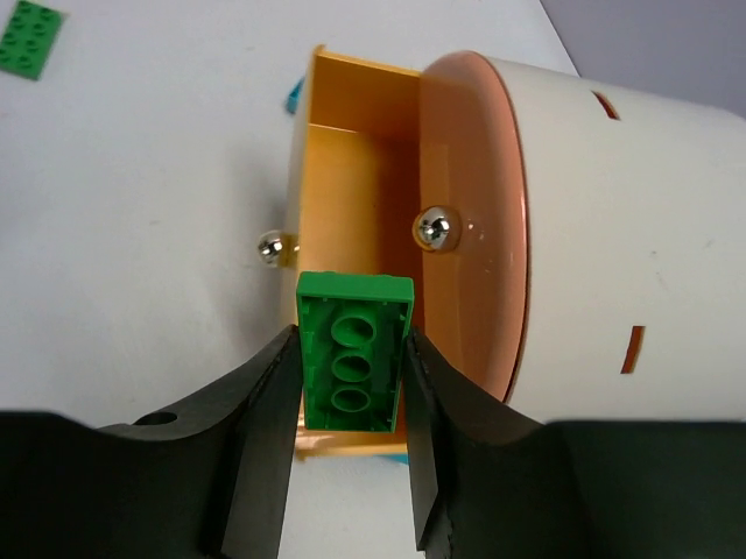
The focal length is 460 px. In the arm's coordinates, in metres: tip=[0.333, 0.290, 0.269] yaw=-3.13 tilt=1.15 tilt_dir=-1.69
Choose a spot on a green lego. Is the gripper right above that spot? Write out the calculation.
Green lego: at (353, 317)
Going straight down, the gripper lands at: (354, 337)
Error right in the picture ≈ -0.006 m
Error up in the picture ≈ 0.003 m
Picture right, in the arm's axes = (cos(yaw), sin(yaw)) = (cos(-3.13), sin(-3.13)) = (-1.000, -0.012)
Picture up, in the arm's axes = (-sin(yaw), cos(yaw)) = (0.012, -1.000)
Move = error right × picture right + error up × picture up = -0.006 × (-1.000, -0.012) + 0.003 × (0.012, -1.000) = (0.006, -0.003) m
New position = tip + move = (0.333, 0.290) + (0.006, -0.003) = (0.339, 0.287) m
Distance to move = √(0.006² + (-0.003)²) = 0.007 m
Lined up (within 0.02 m)? 0.007 < 0.02, so yes
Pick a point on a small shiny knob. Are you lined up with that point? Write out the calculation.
Small shiny knob: at (436, 227)
Going straight down, the gripper lands at: (354, 337)
Error right in the picture ≈ 0.046 m
Error up in the picture ≈ 0.056 m
Picture right, in the arm's axes = (cos(yaw), sin(yaw)) = (cos(-3.13), sin(-3.13)) = (-1.000, -0.012)
Picture up, in the arm's axes = (-sin(yaw), cos(yaw)) = (0.012, -1.000)
Move = error right × picture right + error up × picture up = 0.046 × (-1.000, -0.012) + 0.056 × (0.012, -1.000) = (-0.045, -0.057) m
New position = tip + move = (0.333, 0.290) + (-0.045, -0.057) = (0.288, 0.233) m
Distance to move = √((-0.045)² + (-0.057)²) = 0.073 m
Lined up (within 0.02 m)? 0.073 ≥ 0.02, so no
